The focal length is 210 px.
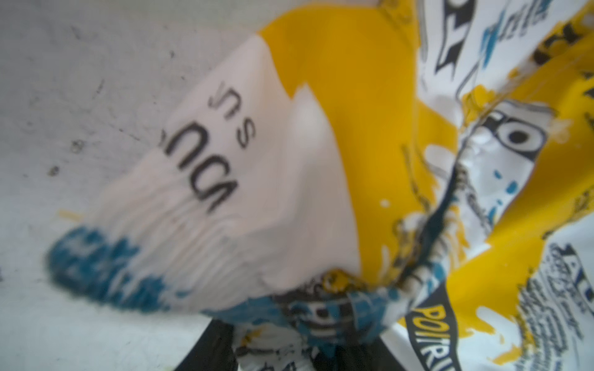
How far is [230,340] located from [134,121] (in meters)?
0.08

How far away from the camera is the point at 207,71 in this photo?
78 mm

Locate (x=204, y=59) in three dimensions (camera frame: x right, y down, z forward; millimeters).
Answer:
(-32, -41, 77)

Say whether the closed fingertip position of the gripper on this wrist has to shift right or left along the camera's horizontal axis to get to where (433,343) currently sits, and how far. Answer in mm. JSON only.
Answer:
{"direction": "right", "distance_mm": 78}

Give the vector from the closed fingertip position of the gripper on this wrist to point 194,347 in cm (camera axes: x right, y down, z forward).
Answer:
(-2.7, -0.5, -3.3)

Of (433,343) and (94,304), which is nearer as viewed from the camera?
(94,304)

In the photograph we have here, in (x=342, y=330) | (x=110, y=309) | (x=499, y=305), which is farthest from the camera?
(x=499, y=305)

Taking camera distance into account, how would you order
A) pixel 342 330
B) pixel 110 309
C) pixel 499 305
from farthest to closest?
pixel 499 305 > pixel 110 309 > pixel 342 330

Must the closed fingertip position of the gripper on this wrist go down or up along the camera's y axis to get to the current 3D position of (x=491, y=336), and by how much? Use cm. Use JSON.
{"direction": "down", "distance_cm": 2.9}

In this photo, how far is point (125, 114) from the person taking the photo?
75mm

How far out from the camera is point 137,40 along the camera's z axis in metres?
0.07

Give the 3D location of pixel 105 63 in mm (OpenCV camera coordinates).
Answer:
(-63, -37, 71)

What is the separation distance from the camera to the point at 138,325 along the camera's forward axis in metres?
0.09

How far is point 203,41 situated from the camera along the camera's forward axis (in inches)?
2.99

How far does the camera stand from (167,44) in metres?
0.07

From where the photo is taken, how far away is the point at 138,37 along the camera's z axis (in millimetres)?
72

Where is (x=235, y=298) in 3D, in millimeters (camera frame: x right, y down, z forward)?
(-19, 39, 74)

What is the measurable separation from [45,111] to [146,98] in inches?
1.23

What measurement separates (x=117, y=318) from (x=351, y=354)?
0.307ft

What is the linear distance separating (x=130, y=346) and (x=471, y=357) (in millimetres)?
175

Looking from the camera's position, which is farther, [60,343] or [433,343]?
[433,343]

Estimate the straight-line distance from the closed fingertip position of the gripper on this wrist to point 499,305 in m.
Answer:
0.11

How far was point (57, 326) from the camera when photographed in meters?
0.08

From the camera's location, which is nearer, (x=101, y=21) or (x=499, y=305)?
(x=101, y=21)

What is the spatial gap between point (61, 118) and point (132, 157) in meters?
0.02

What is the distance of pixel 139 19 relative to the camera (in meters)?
0.07

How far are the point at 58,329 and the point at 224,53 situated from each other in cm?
12.0
